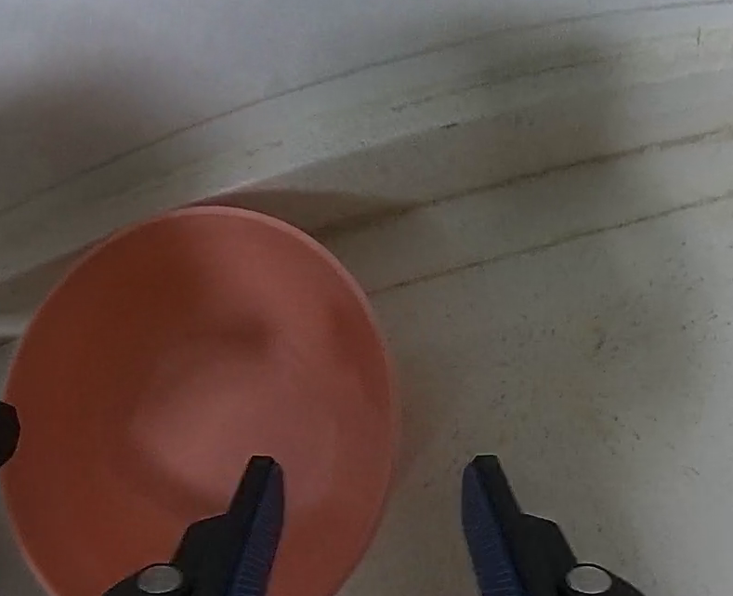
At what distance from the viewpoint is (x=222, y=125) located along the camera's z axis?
0.170 metres

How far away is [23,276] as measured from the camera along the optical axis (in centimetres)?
19.2

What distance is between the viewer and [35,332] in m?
0.163

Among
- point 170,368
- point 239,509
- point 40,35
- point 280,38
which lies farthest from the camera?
point 170,368

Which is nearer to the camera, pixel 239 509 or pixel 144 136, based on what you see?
pixel 239 509

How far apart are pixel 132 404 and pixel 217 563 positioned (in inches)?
4.61

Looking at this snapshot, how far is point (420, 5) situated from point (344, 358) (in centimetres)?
10.3

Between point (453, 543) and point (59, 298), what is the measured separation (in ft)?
0.485

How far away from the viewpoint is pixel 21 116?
0.143 metres

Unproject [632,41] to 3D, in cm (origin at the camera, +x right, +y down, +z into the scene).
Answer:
(8.9, -8.7, 16.4)

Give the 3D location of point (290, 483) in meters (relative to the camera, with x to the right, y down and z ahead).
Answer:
(-0.024, 0.058, 0.173)

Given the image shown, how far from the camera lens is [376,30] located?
15.1 centimetres

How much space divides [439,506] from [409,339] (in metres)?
0.057

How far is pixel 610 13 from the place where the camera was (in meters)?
0.157

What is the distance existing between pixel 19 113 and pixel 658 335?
0.711 ft

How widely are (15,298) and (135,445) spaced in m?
0.083

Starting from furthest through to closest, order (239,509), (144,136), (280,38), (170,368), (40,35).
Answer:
(170,368), (144,136), (280,38), (40,35), (239,509)

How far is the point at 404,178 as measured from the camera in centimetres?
19.4

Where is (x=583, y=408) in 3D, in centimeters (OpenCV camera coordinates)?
(7.1, 3.6, 17.4)

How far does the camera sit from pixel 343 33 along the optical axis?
0.492 feet

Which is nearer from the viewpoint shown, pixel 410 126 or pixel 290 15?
pixel 290 15

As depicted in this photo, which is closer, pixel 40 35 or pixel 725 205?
pixel 40 35

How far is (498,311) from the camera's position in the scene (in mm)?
192
